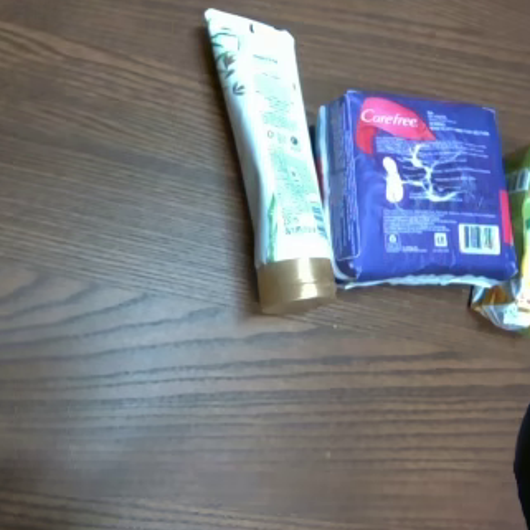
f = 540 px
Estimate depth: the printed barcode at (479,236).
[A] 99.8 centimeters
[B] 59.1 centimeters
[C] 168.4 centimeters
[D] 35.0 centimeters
[D]
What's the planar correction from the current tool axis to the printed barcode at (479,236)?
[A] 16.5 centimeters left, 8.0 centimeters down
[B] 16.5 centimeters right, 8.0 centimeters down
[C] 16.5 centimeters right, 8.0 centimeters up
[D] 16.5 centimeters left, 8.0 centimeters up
[B]
